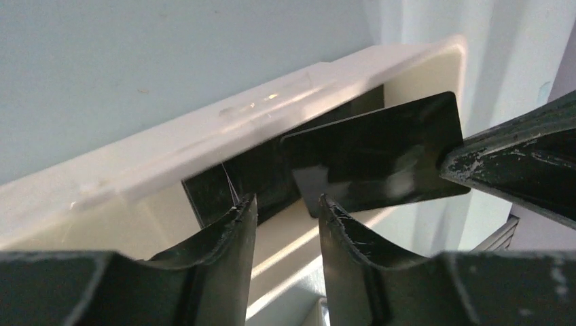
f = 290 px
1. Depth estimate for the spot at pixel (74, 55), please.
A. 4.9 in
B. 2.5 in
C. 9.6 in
A.
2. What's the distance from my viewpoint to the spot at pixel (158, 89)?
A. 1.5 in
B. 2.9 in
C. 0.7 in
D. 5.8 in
D.
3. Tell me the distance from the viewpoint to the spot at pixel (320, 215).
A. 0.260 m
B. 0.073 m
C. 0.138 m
C.
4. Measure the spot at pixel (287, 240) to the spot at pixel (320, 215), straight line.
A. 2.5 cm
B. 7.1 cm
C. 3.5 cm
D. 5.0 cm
D.
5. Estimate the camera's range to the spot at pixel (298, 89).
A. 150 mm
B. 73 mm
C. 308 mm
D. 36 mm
A.
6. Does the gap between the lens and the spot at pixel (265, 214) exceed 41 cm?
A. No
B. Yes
A.
